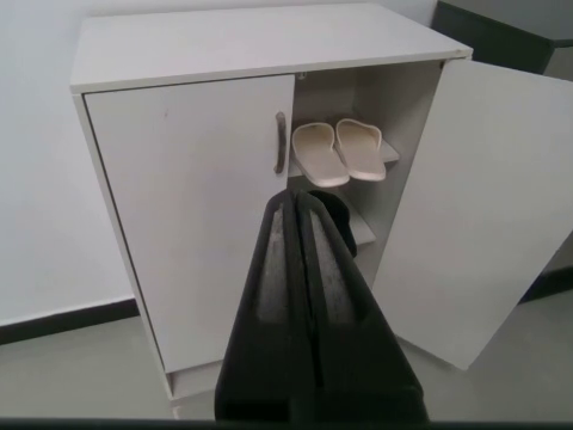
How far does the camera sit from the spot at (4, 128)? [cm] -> Around 57.8cm
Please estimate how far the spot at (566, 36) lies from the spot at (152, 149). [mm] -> Around 568mm
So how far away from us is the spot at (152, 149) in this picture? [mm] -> Around 412mm
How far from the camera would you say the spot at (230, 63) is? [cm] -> Around 40.0cm
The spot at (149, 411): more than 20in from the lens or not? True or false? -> True
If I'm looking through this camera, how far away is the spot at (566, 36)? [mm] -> Around 551mm
